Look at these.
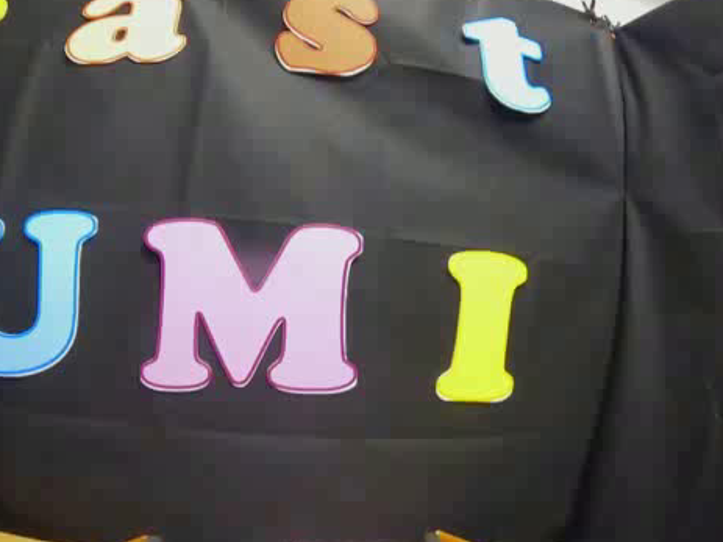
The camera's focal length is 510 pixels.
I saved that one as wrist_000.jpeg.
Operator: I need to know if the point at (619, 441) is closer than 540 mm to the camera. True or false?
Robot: False
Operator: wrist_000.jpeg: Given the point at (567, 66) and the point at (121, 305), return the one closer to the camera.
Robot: The point at (121, 305)
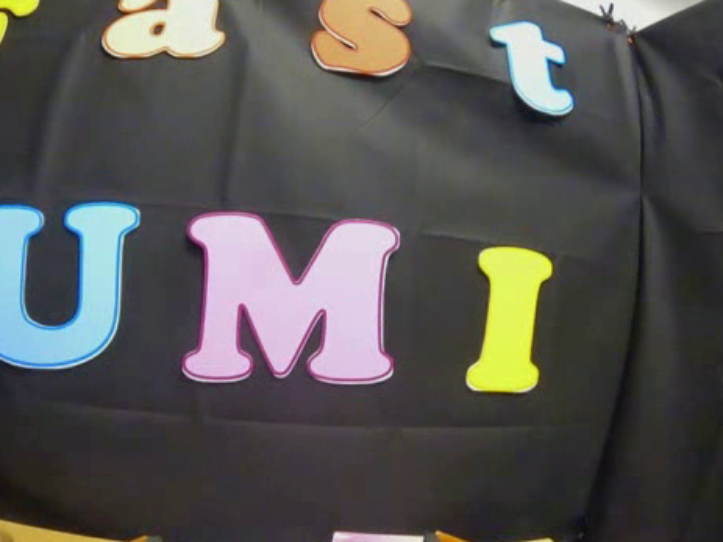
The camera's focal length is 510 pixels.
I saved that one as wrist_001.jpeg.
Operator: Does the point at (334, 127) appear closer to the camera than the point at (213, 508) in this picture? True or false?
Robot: False
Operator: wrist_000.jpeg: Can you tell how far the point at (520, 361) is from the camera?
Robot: 973 mm
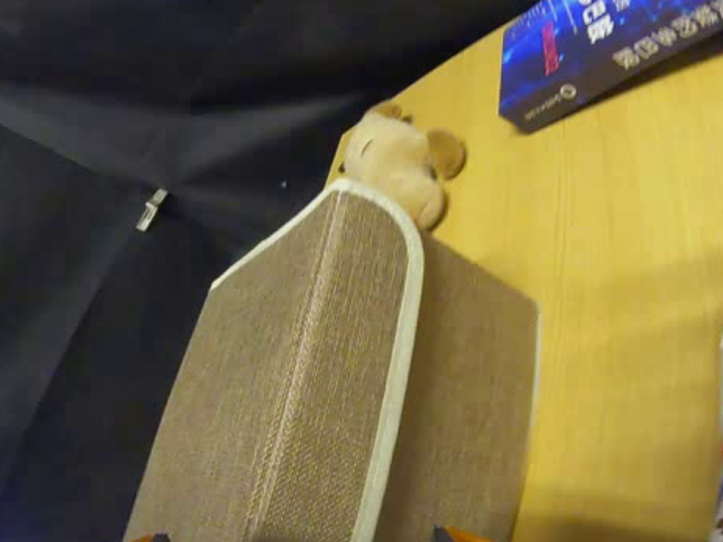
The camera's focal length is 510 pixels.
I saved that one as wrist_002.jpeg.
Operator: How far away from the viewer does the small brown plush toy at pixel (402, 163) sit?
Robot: 529 mm
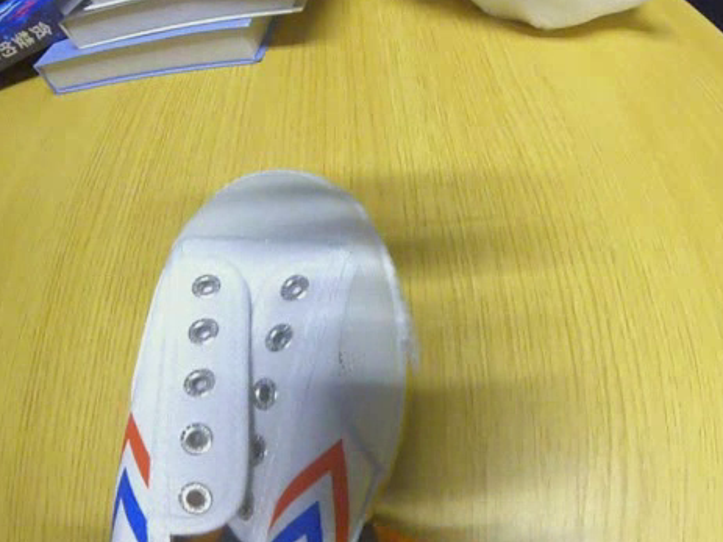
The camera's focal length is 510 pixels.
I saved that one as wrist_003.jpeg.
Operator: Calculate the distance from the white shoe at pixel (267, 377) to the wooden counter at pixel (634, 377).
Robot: 131 mm
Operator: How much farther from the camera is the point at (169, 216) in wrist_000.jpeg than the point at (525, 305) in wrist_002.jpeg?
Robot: 521 mm
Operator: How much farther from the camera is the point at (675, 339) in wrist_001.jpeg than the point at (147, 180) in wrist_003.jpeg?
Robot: 759 mm
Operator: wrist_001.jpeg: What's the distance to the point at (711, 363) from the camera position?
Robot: 929 mm
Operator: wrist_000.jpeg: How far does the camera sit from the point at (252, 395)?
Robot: 839 mm
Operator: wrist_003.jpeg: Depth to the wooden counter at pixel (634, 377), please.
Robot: 166 mm
